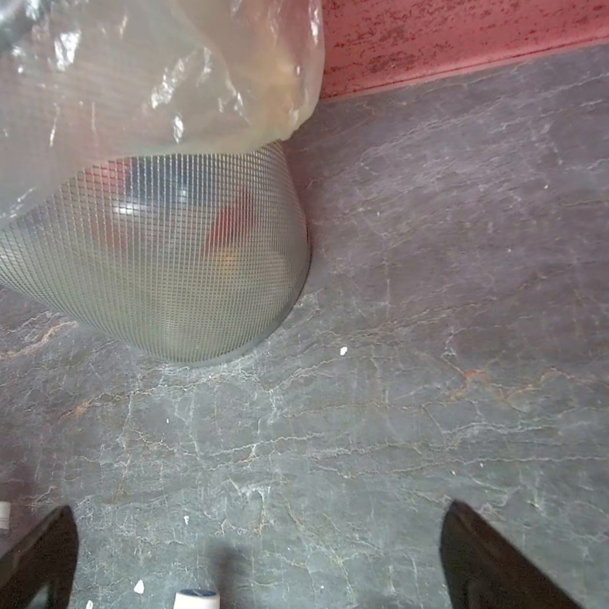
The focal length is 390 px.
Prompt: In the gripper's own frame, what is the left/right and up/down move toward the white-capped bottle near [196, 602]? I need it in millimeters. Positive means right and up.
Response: -35, -187

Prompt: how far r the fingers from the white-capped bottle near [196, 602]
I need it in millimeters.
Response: 208

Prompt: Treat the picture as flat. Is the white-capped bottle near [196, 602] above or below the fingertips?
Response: below

